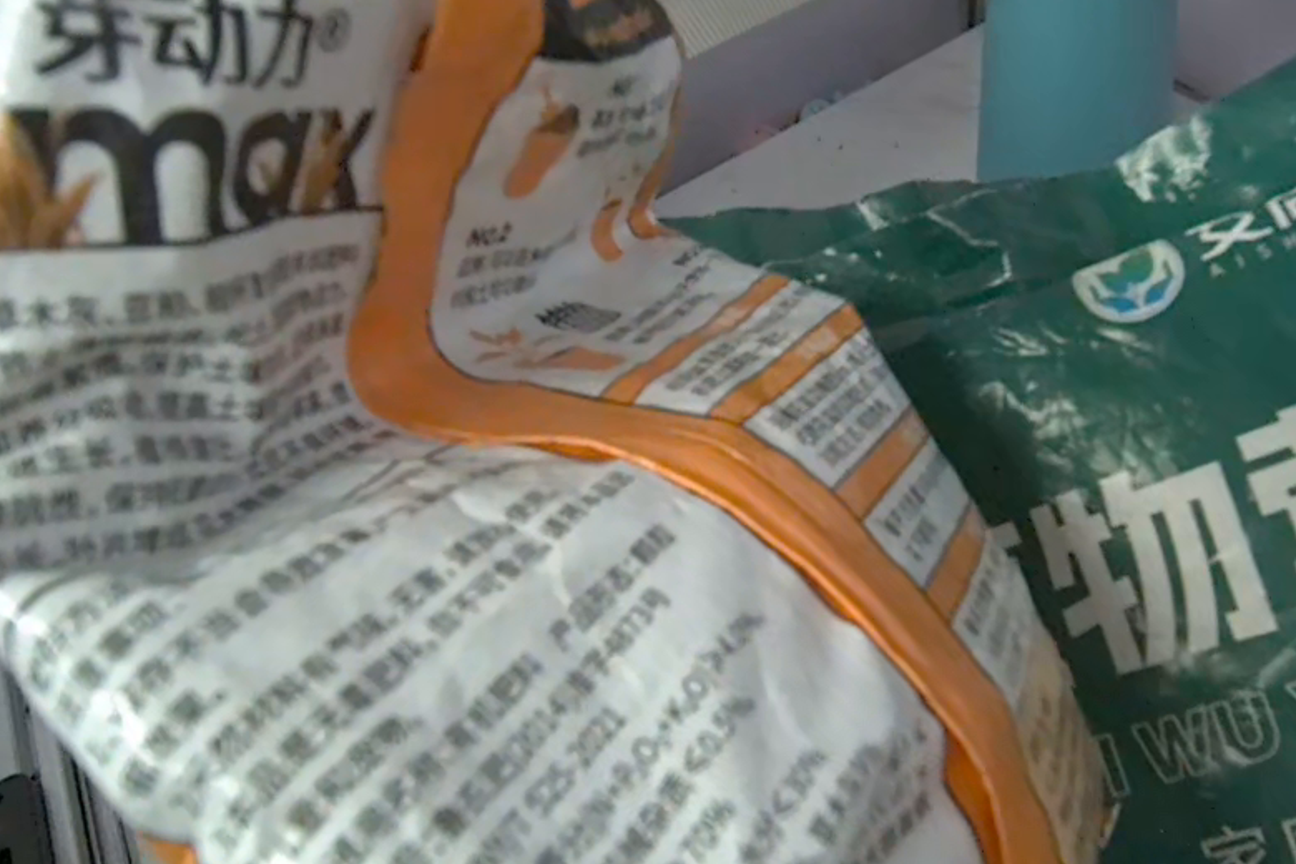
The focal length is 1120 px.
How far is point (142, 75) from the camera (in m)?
0.080
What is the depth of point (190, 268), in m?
0.087
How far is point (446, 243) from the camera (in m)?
0.116
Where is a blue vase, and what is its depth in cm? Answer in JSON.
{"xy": [1087, 4], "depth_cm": 48.4}
